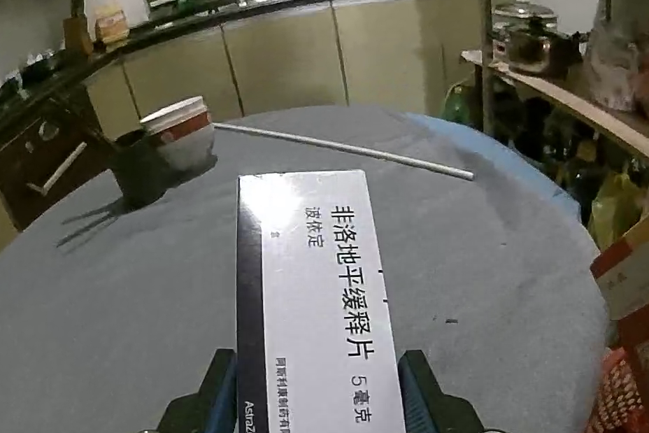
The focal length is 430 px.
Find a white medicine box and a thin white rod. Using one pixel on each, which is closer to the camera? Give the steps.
White medicine box: pixel (317, 331), depth ~ 11.8 cm
Thin white rod: pixel (352, 149), depth ~ 64.6 cm
Comparison: 11.8 < 64.6
Closer to the camera: white medicine box
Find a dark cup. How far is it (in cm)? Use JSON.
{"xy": [138, 170], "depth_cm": 60.7}
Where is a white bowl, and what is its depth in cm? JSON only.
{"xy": [184, 135], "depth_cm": 62.8}
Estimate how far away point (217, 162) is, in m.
0.707
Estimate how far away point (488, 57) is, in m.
1.014
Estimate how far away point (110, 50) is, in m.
1.364
